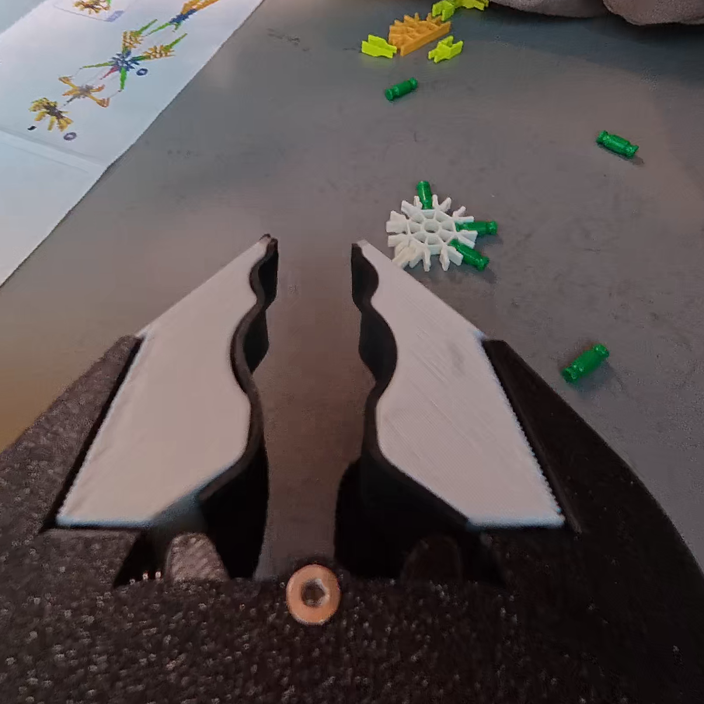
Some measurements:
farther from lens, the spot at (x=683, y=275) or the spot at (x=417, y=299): The spot at (x=683, y=275).
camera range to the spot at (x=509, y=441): 79 mm.
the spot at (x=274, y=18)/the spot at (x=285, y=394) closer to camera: The spot at (x=285, y=394).
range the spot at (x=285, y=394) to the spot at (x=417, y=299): 83 mm.
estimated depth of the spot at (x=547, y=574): 63 mm.
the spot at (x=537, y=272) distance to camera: 197 mm.
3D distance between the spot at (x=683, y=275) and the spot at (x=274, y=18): 271 mm.
